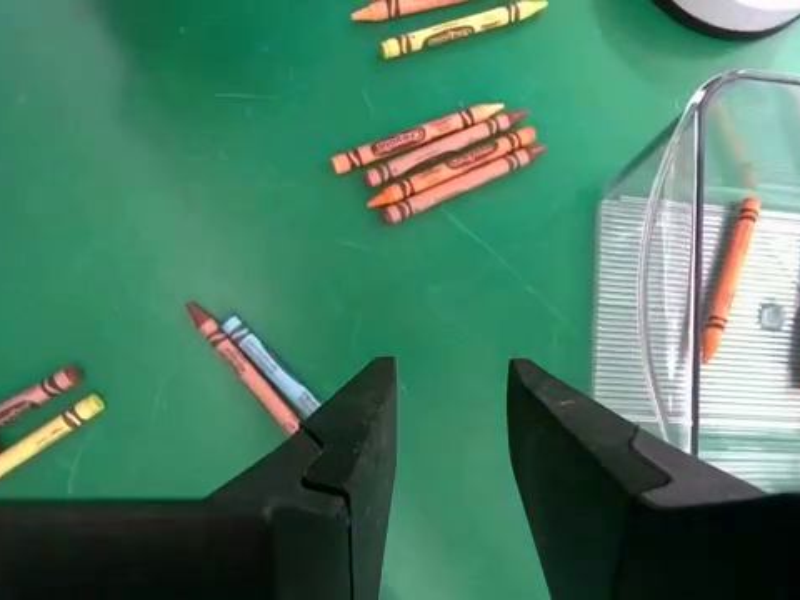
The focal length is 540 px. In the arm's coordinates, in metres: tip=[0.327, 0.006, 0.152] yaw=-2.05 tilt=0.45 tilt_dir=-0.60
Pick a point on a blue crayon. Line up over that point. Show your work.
Blue crayon: pixel (270, 364)
Where the gripper would land: (413, 360)
Error right in the image ≈ -0.067 m
Error up in the image ≈ -0.002 m
Image right, in the arm's axes = (cos(yaw), sin(yaw)) = (cos(-2.05), sin(-2.05)) = (-0.461, -0.887)
Image up, in the arm's axes = (-sin(yaw), cos(yaw)) = (0.887, -0.461)
Move = error right * image right + error up * image up = -0.067 * (-0.461, -0.887) + (-0.002) * (0.887, -0.461) = (0.029, 0.060) m
New position = tip + move = (0.327, 0.006) + (0.029, 0.060) = (0.356, 0.066) m
Distance to move = sqrt(0.029^2 + 0.060^2) = 0.067 m
Already lined up (within 0.02 m)? 0.067 >= 0.02, so no
